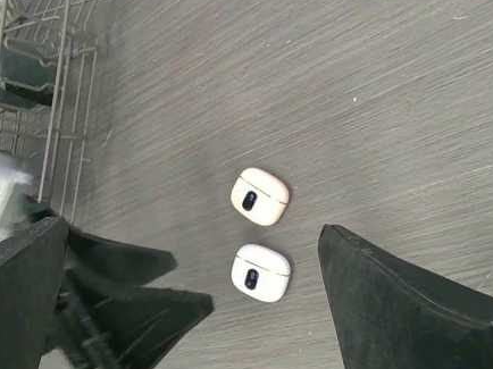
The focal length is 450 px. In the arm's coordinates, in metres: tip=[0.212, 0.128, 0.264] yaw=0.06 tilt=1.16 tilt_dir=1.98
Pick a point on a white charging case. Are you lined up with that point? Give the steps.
White charging case: pixel (261, 270)
Going straight down, the gripper lands at: (397, 251)
Gap right in the picture ≈ -0.106 m
Gap up in the picture ≈ -0.017 m
Picture right, in the arm's axes = (cos(yaw), sin(yaw)) = (cos(0.06), sin(0.06)) = (0.998, 0.060)
Picture up, in the arm's axes = (-sin(yaw), cos(yaw)) = (-0.060, 0.998)
Move = gap right × picture right + gap up × picture up = -0.106 × (0.998, 0.060) + (-0.017) × (-0.060, 0.998) = (-0.105, -0.023) m
Goal = tip + move = (0.212, 0.128) + (-0.105, -0.023) = (0.107, 0.105) m
Distance to move = √((-0.105)² + (-0.023)²) = 0.107 m
Lined up (within 0.02 m)? 0.107 ≥ 0.02, so no
